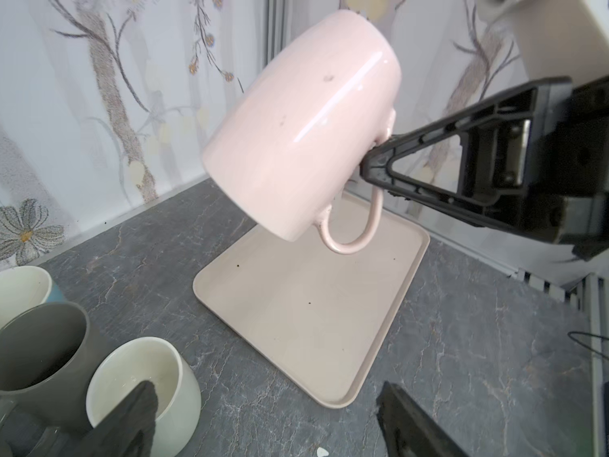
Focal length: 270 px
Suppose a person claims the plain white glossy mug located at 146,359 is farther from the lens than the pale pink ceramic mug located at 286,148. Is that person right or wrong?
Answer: right
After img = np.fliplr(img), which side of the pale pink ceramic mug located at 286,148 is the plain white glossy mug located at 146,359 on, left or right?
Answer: right
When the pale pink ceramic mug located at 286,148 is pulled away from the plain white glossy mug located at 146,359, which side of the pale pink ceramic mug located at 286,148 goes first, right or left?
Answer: right
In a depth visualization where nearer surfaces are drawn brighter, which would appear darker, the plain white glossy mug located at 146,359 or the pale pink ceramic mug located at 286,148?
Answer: the plain white glossy mug
